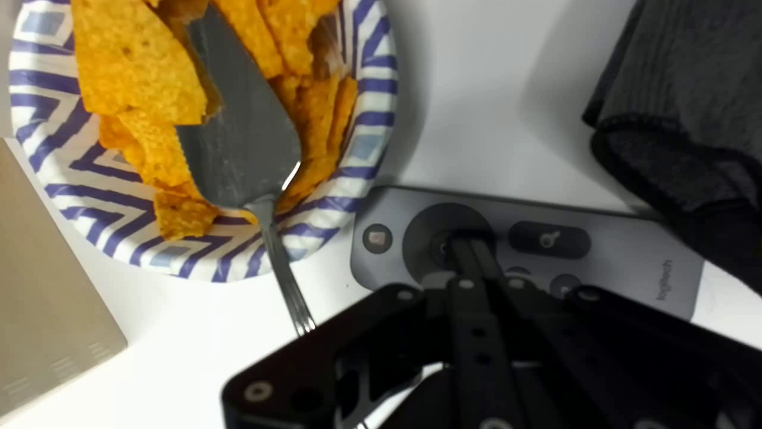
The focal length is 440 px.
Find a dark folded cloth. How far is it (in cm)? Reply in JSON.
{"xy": [684, 78], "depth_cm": 12.8}
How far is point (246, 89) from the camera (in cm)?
16.7
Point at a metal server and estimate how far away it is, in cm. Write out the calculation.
Location: (244, 136)
Edge pixels: (207, 201), (300, 144)
Size in the image = √((300 − 207)² + (201 − 144)²) = 109 px
Actual size ≈ 4.4 cm
Depth = focal length × actual size ÷ size in the image = 440 × 4.4 ÷ 109 = 17.8 cm
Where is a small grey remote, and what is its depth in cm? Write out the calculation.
Location: (624, 256)
Edge pixels: (353, 235), (703, 268)
Size in the image = √((703 − 353)² + (268 − 235)²) = 352 px
Actual size ≈ 14.1 cm
Depth = focal length × actual size ÷ size in the image = 440 × 14.1 ÷ 352 = 17.6 cm
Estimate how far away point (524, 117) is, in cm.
18.0
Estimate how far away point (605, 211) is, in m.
0.178
